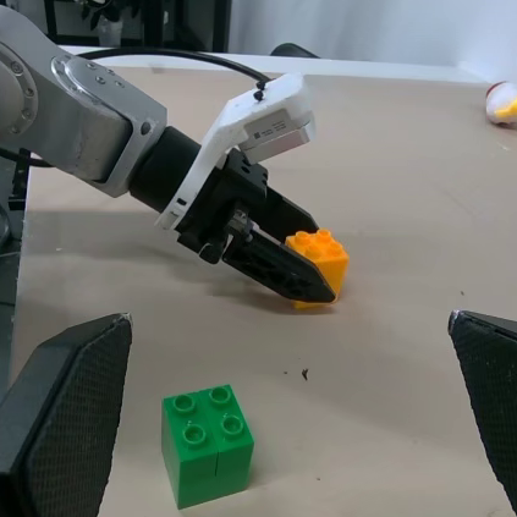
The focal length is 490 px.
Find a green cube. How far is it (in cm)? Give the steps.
Location: (209, 445)
Edge pixels: (193, 392), (221, 497)
Apparent size = √((221 - 193)² + (497 - 392)²) = 109 px
True size ≈ 4.5 cm
Depth = focal length × true size / apparent size = 490 × 4.5 / 109 = 20.2 cm
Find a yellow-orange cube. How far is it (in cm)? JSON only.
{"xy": [323, 254], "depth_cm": 30.0}
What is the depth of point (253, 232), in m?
0.28
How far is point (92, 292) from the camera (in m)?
0.30
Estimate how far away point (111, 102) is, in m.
0.25
